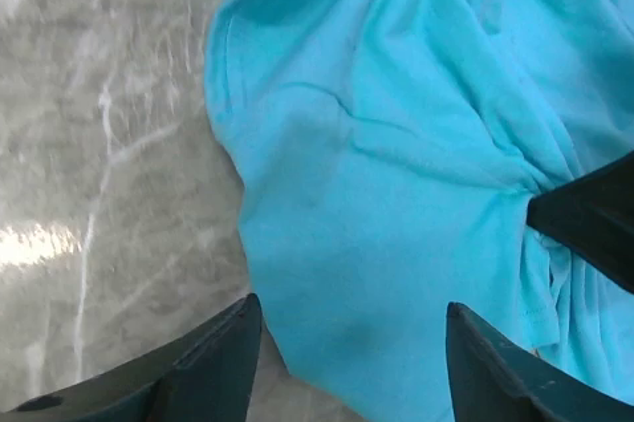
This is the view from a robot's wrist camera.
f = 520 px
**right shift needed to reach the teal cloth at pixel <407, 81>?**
Yes

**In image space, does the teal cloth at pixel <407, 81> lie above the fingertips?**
Yes

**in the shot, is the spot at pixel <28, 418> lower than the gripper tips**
Yes

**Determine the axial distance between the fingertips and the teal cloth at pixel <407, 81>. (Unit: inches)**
5.5 inches

